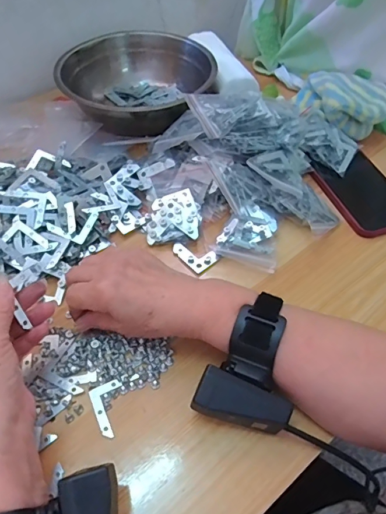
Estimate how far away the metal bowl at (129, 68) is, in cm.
57.4
